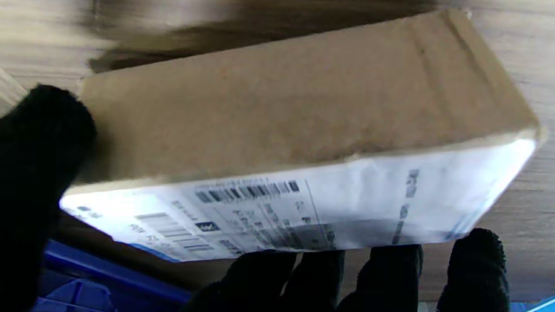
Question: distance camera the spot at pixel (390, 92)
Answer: approx. 7.1 cm

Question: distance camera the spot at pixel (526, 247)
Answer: approx. 26.6 cm

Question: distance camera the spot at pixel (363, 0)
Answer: approx. 9.5 cm

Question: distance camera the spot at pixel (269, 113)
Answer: approx. 7.7 cm

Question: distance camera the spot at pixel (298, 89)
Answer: approx. 7.8 cm

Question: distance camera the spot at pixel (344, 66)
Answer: approx. 7.8 cm

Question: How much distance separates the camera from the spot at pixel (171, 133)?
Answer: approx. 8.2 cm

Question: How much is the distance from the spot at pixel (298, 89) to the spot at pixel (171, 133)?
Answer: approx. 3.3 cm

